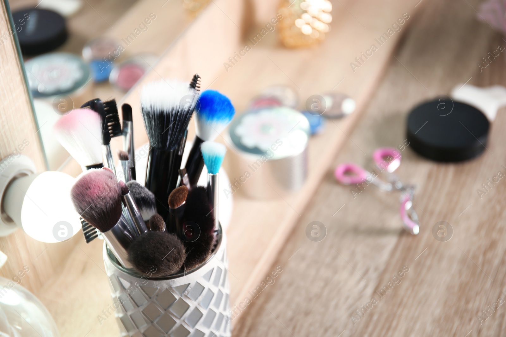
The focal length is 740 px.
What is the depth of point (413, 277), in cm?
62.8
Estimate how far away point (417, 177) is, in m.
0.73
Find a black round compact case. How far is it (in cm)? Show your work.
Position in the image: (447, 130)
Endpoints: (408, 126), (488, 135)
Apparent span = √((488 − 408)² + (135 − 126)²) = 81 px
True span ≈ 8.0 cm
Depth = focal length × true span / apparent span = 740 × 8.0 / 81 = 73.1 cm
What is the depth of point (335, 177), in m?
0.73
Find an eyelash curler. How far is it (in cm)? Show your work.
Position in the image: (391, 184)
Endpoints: (346, 162), (419, 221)
Apparent span = √((419 − 346)² + (221 − 162)²) = 94 px
True span ≈ 9.1 cm
Depth = focal length × true span / apparent span = 740 × 9.1 / 94 = 71.6 cm
